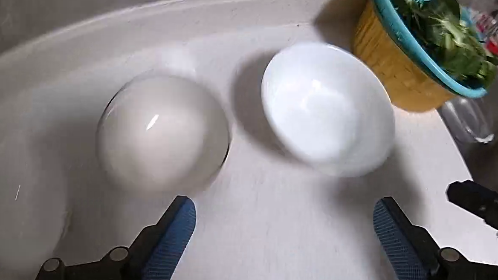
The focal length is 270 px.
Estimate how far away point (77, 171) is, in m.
0.228
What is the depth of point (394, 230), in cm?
8.9
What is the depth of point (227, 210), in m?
0.267
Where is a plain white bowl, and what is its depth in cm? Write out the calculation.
Location: (325, 105)
Edge pixels: (284, 49), (373, 169)
Size in the image = sqrt((373 - 284)^2 + (169 - 49)^2) = 149 px
Physical size: about 18.4 cm
Depth = focal length * physical size / size in the image = 270 * 18.4 / 149 = 33.3 cm
